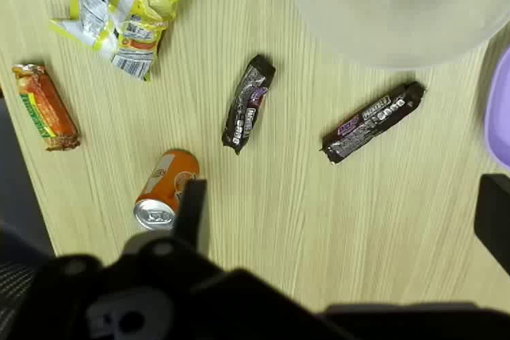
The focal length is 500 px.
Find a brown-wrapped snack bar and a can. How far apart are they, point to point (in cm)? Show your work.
Brown-wrapped snack bar: at (377, 117), depth ≈ 55.7 cm
Can: at (177, 168), depth ≈ 62.7 cm
Gap in the image plane ≈ 24.2 cm
Depth gap = 62.7 − 55.7 = 7.0 cm
Distance = √(gap in the image plane² + depth gap²) = √(24.2² + 7.0²) = 25.2 cm
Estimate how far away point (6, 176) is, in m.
1.13
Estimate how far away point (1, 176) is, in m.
1.14
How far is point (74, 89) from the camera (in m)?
0.64
